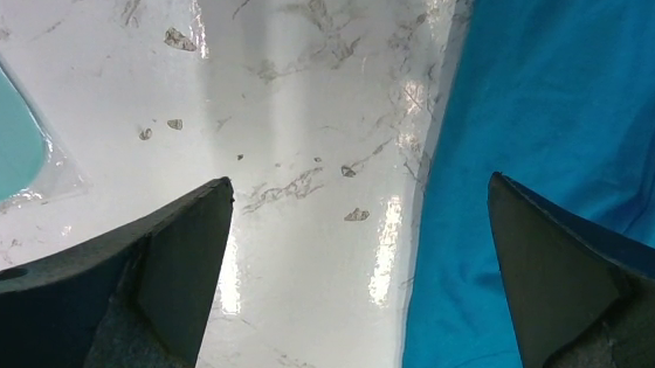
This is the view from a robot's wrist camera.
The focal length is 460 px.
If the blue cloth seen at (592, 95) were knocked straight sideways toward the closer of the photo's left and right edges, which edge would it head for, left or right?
Right

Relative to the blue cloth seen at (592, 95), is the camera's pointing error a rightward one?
No

